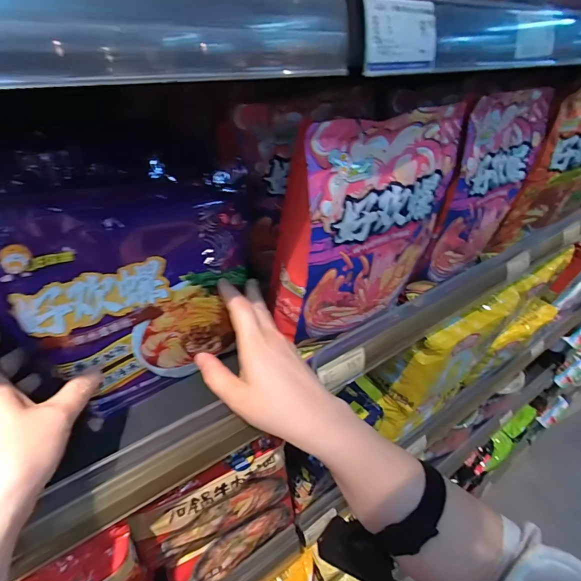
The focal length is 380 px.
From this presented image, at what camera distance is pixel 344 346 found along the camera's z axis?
17.17 inches

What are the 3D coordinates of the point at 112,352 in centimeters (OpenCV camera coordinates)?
(-15.1, 5.2, 31.9)

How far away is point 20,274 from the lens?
26.4cm

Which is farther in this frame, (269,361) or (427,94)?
(427,94)

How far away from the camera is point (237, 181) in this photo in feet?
1.111

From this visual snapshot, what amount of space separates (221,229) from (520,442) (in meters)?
1.897

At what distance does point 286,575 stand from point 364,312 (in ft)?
1.613

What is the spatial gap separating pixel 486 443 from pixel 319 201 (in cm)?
139.1

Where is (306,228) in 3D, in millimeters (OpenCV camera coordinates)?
(13, -50, 300)

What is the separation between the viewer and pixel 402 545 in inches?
11.89

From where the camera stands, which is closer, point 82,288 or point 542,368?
point 82,288

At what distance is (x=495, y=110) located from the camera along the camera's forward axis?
15.90 inches

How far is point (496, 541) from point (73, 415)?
34.2 centimetres

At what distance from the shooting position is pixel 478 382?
912 millimetres

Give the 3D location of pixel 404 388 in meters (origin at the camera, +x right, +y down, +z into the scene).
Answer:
(0.185, 0.159, 0.611)

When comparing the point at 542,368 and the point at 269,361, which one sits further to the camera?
the point at 542,368

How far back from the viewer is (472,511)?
1.048ft

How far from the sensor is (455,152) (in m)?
0.363

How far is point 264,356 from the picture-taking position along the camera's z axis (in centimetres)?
30.3

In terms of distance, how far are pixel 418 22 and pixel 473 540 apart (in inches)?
15.14

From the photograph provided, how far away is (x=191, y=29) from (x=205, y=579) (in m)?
0.595

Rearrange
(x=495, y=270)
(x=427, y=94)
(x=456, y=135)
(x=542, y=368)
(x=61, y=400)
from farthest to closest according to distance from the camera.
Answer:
(x=542, y=368)
(x=495, y=270)
(x=427, y=94)
(x=456, y=135)
(x=61, y=400)

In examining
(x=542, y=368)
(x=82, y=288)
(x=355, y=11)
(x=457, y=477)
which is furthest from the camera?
(x=542, y=368)
